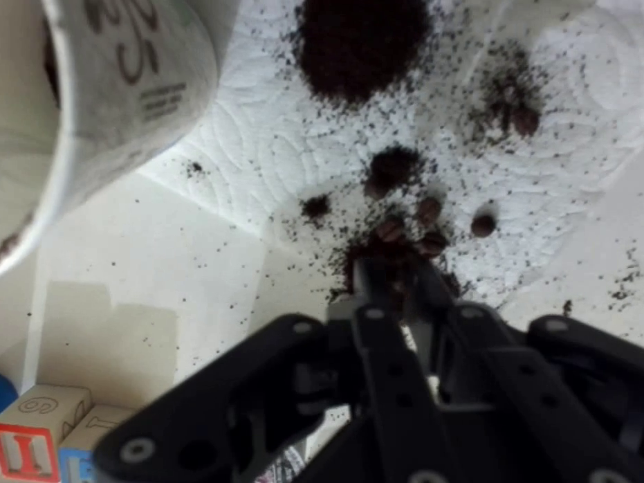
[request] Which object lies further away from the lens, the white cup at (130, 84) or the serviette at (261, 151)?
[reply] The serviette
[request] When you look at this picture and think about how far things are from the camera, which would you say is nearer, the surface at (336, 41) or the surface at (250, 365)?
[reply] The surface at (250, 365)
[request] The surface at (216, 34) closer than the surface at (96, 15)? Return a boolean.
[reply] False
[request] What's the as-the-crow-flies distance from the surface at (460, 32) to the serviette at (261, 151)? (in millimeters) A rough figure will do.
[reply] 80 mm
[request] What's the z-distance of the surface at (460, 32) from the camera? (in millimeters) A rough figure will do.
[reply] 171 mm
